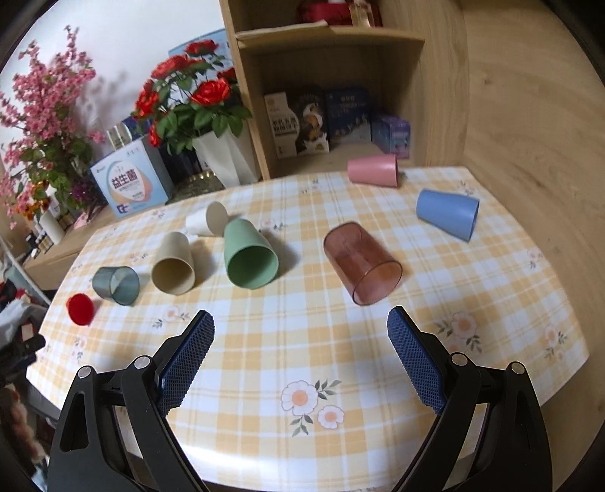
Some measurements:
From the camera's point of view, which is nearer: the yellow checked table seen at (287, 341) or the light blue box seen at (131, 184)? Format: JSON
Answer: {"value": "yellow checked table"}
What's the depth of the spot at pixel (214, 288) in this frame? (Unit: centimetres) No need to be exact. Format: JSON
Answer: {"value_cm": 34}
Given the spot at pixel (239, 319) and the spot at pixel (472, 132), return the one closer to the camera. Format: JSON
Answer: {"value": "spot at pixel (239, 319)"}
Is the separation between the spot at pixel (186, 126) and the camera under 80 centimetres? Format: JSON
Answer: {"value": true}
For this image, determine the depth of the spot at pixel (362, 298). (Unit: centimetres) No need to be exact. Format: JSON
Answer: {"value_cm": 27}
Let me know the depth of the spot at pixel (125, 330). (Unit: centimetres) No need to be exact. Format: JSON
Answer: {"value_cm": 30}
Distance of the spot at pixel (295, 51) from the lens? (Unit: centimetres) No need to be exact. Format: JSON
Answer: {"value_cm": 57}
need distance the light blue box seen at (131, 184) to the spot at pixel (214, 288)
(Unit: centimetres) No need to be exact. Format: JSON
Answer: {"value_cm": 59}
